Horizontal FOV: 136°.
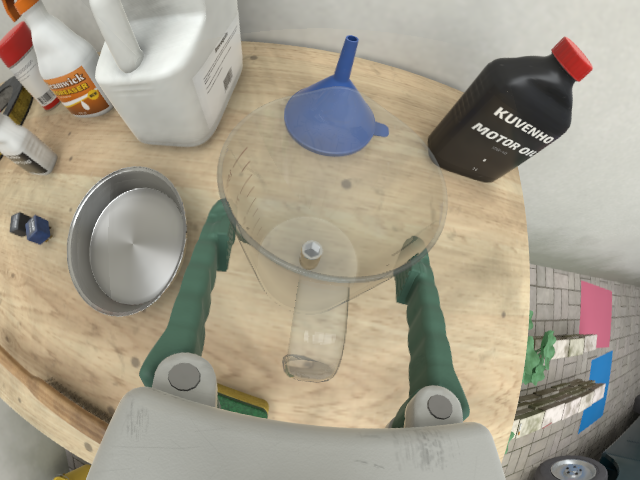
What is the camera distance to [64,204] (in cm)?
24.0

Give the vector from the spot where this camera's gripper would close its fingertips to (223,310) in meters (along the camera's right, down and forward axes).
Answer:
(-0.094, 0.069, 0.069)

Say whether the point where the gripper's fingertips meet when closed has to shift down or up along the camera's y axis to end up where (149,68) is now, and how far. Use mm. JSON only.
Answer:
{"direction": "up", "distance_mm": 143}

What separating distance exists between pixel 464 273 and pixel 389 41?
0.34 m

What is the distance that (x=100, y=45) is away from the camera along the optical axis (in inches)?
11.67

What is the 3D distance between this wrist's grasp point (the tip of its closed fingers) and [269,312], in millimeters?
114

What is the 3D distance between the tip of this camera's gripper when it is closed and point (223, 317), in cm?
13.8

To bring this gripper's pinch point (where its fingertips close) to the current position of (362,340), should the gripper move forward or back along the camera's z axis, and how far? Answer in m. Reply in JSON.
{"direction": "forward", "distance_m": 0.080}

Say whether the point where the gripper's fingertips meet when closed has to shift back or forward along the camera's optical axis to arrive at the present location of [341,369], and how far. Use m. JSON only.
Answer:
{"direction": "forward", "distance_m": 0.070}

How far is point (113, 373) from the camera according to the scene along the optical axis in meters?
0.21

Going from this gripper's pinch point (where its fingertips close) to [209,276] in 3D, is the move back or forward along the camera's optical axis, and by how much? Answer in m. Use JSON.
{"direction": "back", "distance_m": 0.068}

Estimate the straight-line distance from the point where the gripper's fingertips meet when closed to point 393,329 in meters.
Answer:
0.15

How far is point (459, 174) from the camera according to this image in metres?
0.32

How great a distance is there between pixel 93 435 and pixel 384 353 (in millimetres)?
331

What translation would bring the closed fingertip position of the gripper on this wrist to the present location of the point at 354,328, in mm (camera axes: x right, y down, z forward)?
(35, 89, 82)

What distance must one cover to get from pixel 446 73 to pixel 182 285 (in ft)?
1.53

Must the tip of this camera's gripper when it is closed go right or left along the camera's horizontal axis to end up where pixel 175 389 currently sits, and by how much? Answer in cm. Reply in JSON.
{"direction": "left", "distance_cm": 3.8}

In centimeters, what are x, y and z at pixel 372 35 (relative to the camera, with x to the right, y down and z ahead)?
(7.7, -30.2, 31.3)

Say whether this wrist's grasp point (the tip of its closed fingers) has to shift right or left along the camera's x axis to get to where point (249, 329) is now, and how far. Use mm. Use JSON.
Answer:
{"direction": "left", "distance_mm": 68}

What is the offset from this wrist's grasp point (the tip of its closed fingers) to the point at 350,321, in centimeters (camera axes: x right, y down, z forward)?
(3.1, 8.2, 8.3)
